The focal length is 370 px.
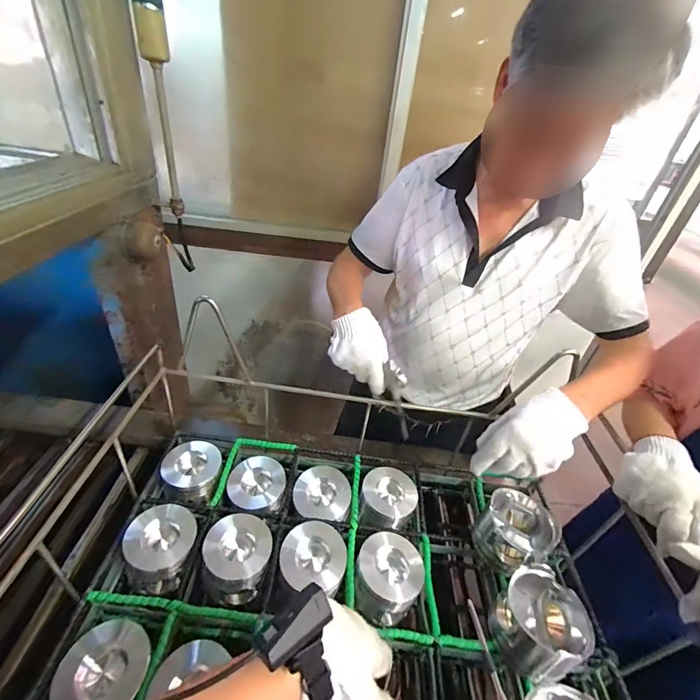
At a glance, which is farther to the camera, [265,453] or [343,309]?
[265,453]

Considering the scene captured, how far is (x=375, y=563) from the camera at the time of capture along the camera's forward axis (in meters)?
0.63

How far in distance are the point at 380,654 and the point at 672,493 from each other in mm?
424

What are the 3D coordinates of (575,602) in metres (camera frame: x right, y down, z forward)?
(0.322, 0.360, 0.544)

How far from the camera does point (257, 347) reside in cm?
128.3

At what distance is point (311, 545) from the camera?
0.64 m

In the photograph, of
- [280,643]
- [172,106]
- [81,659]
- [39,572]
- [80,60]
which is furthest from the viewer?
[172,106]

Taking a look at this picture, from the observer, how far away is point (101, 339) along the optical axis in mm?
801

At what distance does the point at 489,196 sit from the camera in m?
0.65

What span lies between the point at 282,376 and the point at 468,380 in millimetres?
776

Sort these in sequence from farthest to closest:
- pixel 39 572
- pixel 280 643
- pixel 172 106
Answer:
pixel 172 106
pixel 39 572
pixel 280 643

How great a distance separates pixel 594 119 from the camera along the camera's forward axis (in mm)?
453

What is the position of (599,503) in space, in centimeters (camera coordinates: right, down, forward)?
(53.7, 32.8, 81.3)

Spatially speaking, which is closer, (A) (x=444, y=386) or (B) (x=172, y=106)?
(A) (x=444, y=386)

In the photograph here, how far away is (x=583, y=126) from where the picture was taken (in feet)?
1.52

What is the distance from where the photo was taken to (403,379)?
0.65m

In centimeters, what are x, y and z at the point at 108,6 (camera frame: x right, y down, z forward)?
(-39.4, -55.9, 57.2)

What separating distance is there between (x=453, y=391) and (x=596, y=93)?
520mm

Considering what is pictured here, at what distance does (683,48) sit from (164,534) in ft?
3.22

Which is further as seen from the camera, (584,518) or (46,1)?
(584,518)

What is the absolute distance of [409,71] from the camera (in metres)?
0.86

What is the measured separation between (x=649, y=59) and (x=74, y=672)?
1006 millimetres

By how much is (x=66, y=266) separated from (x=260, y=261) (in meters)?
0.59
